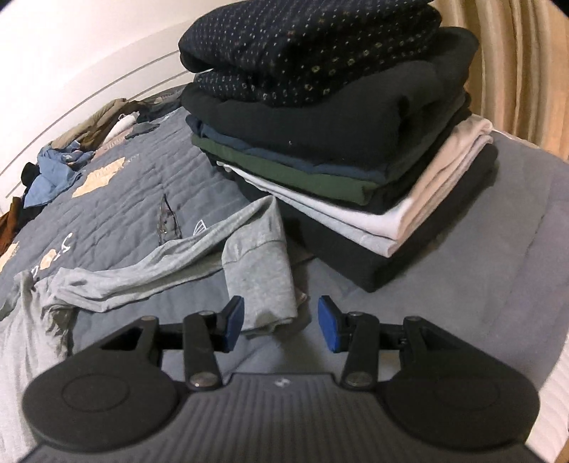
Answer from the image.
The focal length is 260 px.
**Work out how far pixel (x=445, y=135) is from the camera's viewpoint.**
It's 0.195 m away.

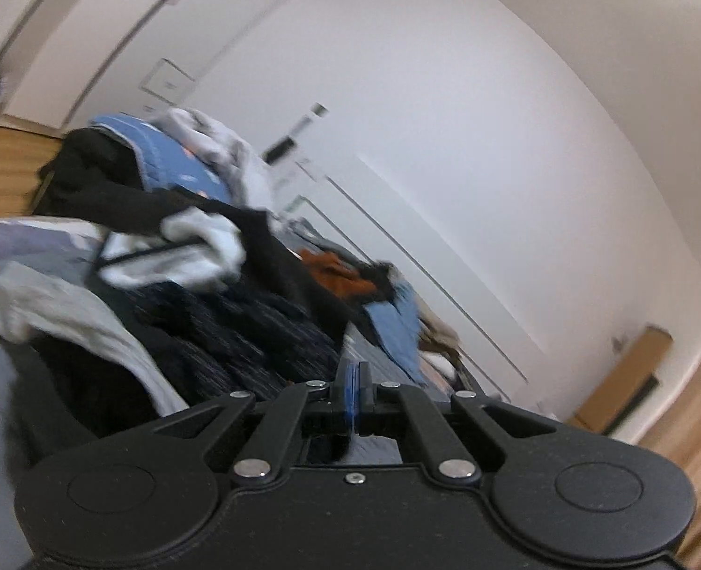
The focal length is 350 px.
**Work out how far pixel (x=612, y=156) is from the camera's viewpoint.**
It's 1.774 m away.

